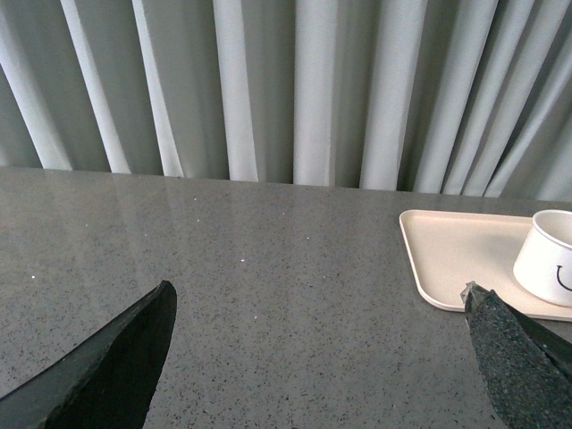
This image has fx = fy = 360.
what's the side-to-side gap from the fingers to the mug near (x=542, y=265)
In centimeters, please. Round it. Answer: It's 28 cm to the right.
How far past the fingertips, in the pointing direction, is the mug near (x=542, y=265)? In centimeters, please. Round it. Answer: About 24 cm, forward only.
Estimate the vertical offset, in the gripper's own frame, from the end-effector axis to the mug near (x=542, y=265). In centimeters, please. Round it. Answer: Move the gripper 17 cm down.
